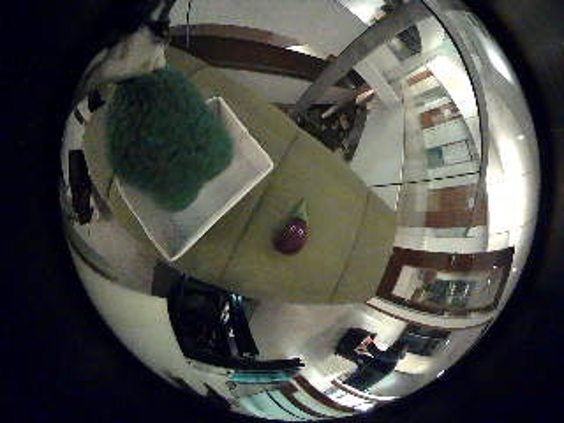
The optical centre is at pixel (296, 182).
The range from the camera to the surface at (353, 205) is 27 in.
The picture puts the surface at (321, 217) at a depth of 23 in.
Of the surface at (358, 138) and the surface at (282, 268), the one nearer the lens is the surface at (282, 268).
